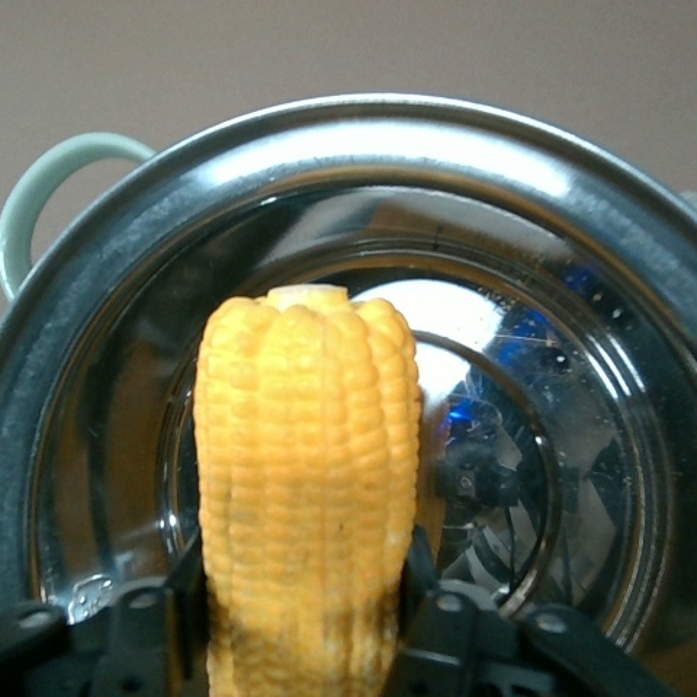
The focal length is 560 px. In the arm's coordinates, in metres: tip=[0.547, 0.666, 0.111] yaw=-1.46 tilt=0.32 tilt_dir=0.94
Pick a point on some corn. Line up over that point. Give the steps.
Corn: at (308, 392)
Going straight down, the gripper lands at: (315, 555)
Error right in the picture ≈ 0.015 m
Error up in the picture ≈ 0.046 m
Picture right, in the arm's axes = (cos(yaw), sin(yaw)) = (cos(-1.46), sin(-1.46)) = (0.111, -0.994)
Picture up, in the arm's axes = (-sin(yaw), cos(yaw)) = (0.994, 0.111)
Move = error right × picture right + error up × picture up = 0.015 × (0.111, -0.994) + 0.046 × (0.994, 0.111) = (0.047, -0.010) m
Goal = tip + move = (0.547, 0.666) + (0.047, -0.010) = (0.594, 0.656) m
Distance to move = √(0.047² + (-0.010)²) = 0.048 m
Lined up already (within 0.02 m)? 0.048 ≥ 0.02, so no
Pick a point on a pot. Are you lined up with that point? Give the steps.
Pot: at (617, 381)
Going straight down, the gripper lands at: (315, 555)
Error right in the picture ≈ 0.093 m
Error up in the picture ≈ 0.050 m
Picture right, in the arm's axes = (cos(yaw), sin(yaw)) = (cos(-1.46), sin(-1.46)) = (0.111, -0.994)
Picture up, in the arm's axes = (-sin(yaw), cos(yaw)) = (0.994, 0.111)
Move = error right × picture right + error up × picture up = 0.093 × (0.111, -0.994) + 0.050 × (0.994, 0.111) = (0.060, -0.087) m
Goal = tip + move = (0.547, 0.666) + (0.060, -0.087) = (0.607, 0.579) m
Distance to move = √(0.060² + (-0.087)²) = 0.106 m
Lined up (within 0.02 m)? 0.106 ≥ 0.02, so no
